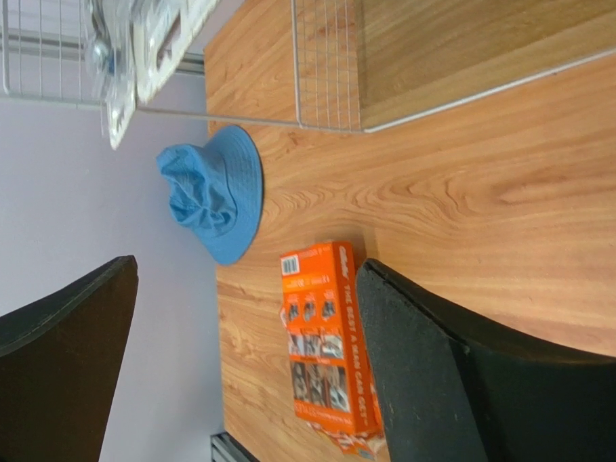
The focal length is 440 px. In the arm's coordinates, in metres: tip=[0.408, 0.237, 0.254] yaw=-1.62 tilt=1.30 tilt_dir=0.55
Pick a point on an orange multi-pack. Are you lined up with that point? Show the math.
Orange multi-pack: at (330, 372)
Spot straight below the gripper: (613, 249)
Gap right in the picture ~ -0.206 m
Gap up in the picture ~ -0.120 m
Picture right, in the arm's axes = (cos(yaw), sin(yaw)) = (cos(-1.62), sin(-1.62)) = (-0.049, -0.999)
Picture up, in the arm's axes = (-sin(yaw), cos(yaw)) = (0.999, -0.049)
Move = gap right * picture right + gap up * picture up = -0.206 * (-0.049, -0.999) + (-0.120) * (0.999, -0.049) = (-0.110, 0.212) m
Goal = tip + move = (0.408, 0.237) + (-0.110, 0.212) = (0.298, 0.449) m
Length of the move = sqrt((-0.110)**2 + 0.212**2) = 0.239 m
Lined up (within 0.02 m)? 0.239 >= 0.02, so no
